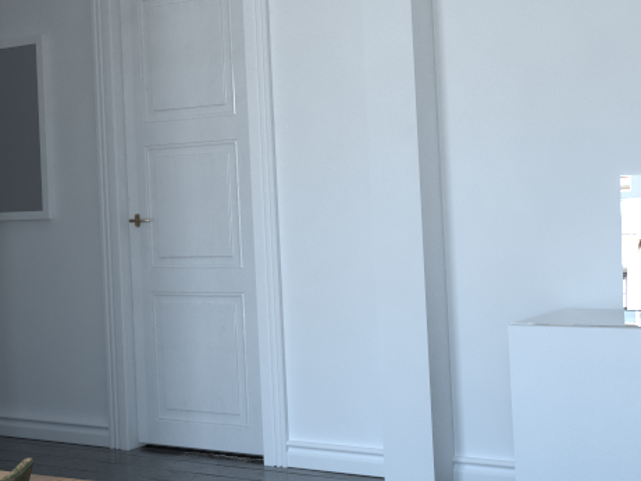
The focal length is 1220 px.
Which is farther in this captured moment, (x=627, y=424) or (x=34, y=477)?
(x=627, y=424)

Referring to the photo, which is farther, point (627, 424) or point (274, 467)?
point (274, 467)

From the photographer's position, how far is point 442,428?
508 centimetres

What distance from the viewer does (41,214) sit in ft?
20.5

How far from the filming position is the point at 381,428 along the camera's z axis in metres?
5.34

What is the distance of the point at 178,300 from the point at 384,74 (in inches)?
64.9

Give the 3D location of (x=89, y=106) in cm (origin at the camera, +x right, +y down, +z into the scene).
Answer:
(-116, -68, 608)

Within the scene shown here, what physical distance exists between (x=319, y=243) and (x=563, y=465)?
5.15 ft

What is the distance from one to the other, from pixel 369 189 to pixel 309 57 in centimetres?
65

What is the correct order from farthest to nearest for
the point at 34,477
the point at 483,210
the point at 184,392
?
1. the point at 184,392
2. the point at 483,210
3. the point at 34,477

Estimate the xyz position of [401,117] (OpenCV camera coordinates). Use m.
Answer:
(0.32, -0.50, 4.98)

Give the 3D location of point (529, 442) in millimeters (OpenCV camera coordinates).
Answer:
(721, 701, 4407)

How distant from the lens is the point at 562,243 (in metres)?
4.88

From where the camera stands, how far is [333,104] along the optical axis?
5365 millimetres

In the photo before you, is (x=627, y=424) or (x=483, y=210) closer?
(x=627, y=424)

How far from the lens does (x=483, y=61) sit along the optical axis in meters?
5.00

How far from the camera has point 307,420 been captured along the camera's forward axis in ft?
18.1

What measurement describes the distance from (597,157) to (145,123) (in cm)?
227

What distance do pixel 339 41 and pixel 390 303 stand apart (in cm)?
117

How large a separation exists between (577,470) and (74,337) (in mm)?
2859

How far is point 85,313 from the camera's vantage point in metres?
6.17

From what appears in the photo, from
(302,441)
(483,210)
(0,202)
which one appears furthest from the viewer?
(0,202)

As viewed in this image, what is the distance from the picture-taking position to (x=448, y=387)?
202 inches
